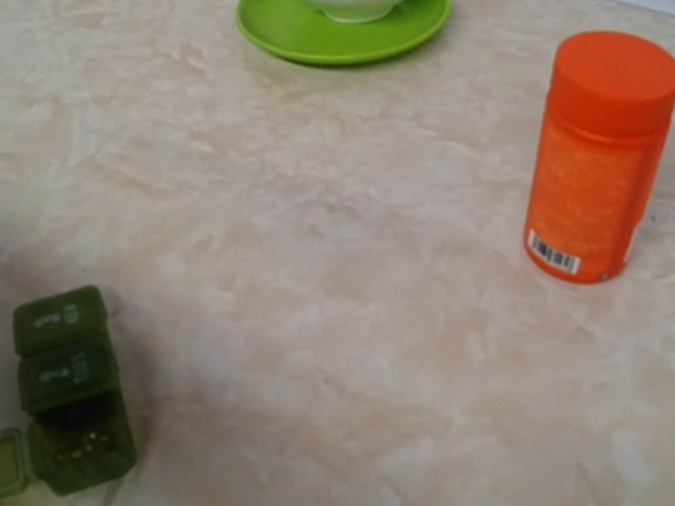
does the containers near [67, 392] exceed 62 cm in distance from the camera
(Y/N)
N
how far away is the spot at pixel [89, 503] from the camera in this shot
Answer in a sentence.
The spot at pixel [89, 503] has a depth from the camera of 27.1 cm.
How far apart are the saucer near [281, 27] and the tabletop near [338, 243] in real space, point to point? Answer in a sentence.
A string stretched from the saucer near [281, 27] to the tabletop near [338, 243] would measure 21.2 cm.
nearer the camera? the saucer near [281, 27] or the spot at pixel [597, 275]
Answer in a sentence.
Of the spot at pixel [597, 275] and the saucer near [281, 27], the one nearer the lens is the spot at pixel [597, 275].
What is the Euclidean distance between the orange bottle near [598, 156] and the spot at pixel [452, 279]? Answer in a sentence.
The distance of the orange bottle near [598, 156] from the spot at pixel [452, 279] is about 9.5 cm.
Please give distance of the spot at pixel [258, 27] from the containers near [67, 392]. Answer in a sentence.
The spot at pixel [258, 27] and the containers near [67, 392] are 30.6 cm apart.
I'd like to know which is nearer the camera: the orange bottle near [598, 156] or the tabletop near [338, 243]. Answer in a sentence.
Of the two, the orange bottle near [598, 156] and the tabletop near [338, 243], the one nearest the camera is the orange bottle.
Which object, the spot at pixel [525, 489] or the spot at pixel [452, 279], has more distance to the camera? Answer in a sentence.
Depth comparison of the spot at pixel [525, 489] and the spot at pixel [452, 279]: the farther is the spot at pixel [452, 279].
